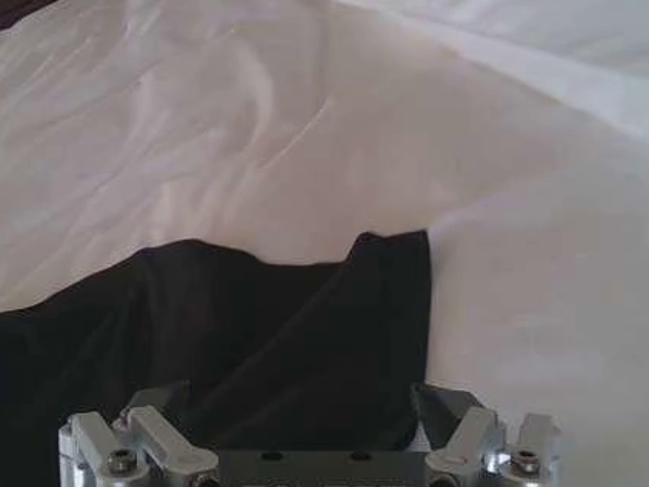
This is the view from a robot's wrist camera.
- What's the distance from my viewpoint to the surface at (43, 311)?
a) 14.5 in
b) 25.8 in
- a) 14.5 in
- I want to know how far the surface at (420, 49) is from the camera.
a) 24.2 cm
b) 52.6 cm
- b) 52.6 cm
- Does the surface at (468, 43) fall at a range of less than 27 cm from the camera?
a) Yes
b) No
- b) No
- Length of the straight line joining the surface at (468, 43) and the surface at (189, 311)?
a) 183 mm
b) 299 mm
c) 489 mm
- b) 299 mm
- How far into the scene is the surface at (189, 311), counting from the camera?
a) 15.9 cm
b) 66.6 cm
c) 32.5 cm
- c) 32.5 cm
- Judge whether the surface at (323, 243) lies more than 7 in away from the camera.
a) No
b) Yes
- b) Yes
